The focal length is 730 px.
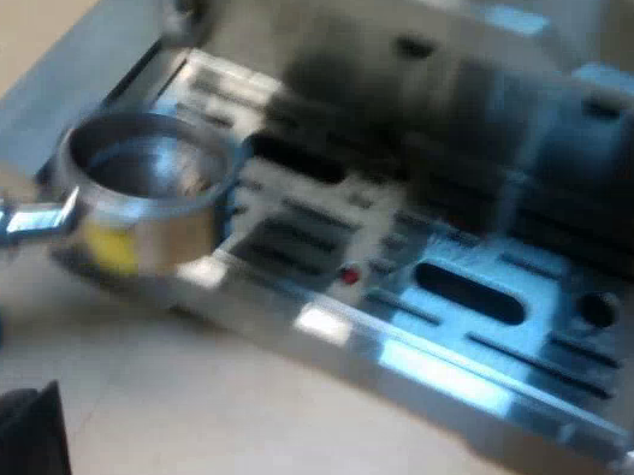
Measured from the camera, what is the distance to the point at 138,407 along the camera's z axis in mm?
372

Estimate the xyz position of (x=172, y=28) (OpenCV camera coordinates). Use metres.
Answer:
(-0.077, -0.113, 0.404)

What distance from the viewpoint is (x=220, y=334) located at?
1.290 feet

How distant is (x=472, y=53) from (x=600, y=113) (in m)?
0.164

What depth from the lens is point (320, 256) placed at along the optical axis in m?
0.355

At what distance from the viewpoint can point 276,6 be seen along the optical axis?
37.1 centimetres

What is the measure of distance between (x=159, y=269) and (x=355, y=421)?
159 millimetres

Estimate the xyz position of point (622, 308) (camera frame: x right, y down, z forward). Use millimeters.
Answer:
(142, 33, 339)

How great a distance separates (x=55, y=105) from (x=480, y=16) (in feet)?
0.976

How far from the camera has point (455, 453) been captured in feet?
1.175

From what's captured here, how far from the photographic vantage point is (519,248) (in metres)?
0.357

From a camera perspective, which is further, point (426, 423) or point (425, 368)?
point (426, 423)

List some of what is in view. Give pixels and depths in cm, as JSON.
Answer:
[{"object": "espresso machine", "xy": [511, 100], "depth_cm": 34.5}, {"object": "holder", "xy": [126, 214], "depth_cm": 23.2}]

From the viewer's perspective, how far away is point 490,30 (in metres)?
0.179

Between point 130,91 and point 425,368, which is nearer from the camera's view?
point 425,368

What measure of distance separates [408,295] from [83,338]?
175 millimetres

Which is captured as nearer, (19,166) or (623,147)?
(623,147)

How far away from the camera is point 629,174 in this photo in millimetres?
346
